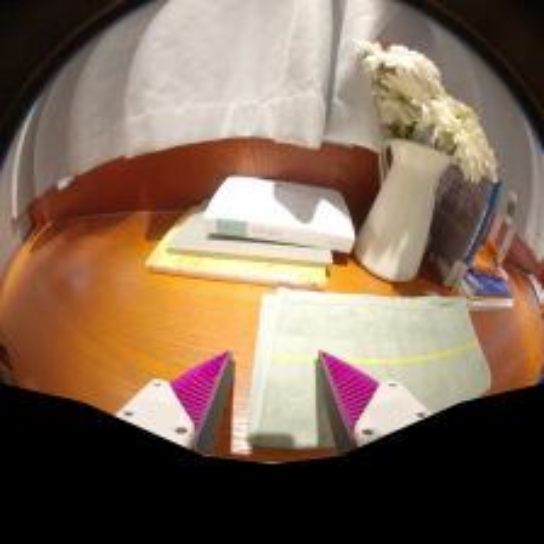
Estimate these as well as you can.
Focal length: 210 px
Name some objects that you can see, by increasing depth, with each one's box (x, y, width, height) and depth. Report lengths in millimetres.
- green towel: [248, 289, 243, 160]; 205 mm
- white vase: [355, 138, 97, 144]; 273 mm
- yellow book: [146, 206, 182, 85]; 290 mm
- white book: [204, 177, 151, 76]; 310 mm
- gray book: [168, 202, 165, 65]; 321 mm

